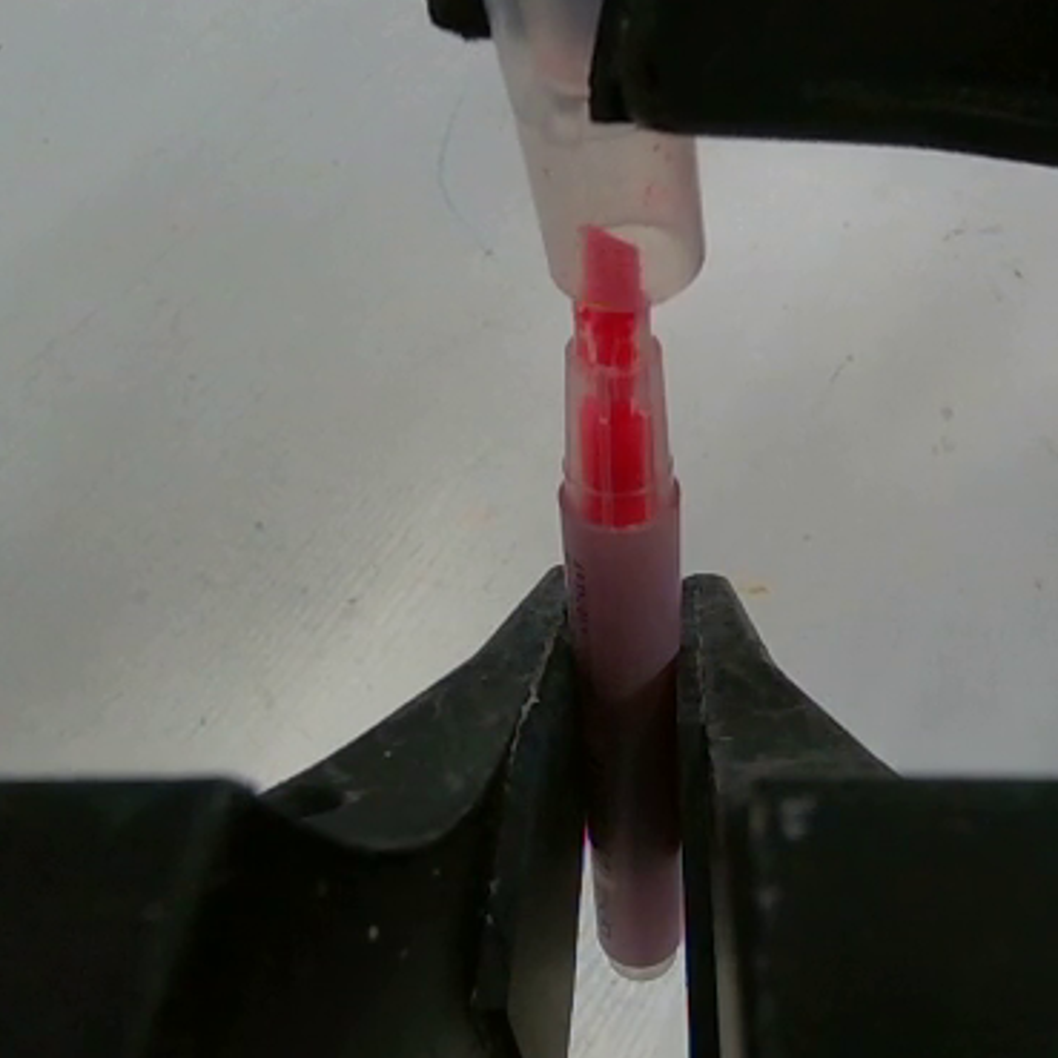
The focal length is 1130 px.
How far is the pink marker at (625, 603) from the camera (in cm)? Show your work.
Real size: about 1.1 cm
Endpoints: (569, 603), (678, 603)
Size in the image = 678 - 569 = 109 px
Depth = focal length * real size / size in the image = 1130 * 1.1 / 109 = 11.4 cm
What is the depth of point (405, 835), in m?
0.065
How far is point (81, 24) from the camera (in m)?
0.424
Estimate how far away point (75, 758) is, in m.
0.316
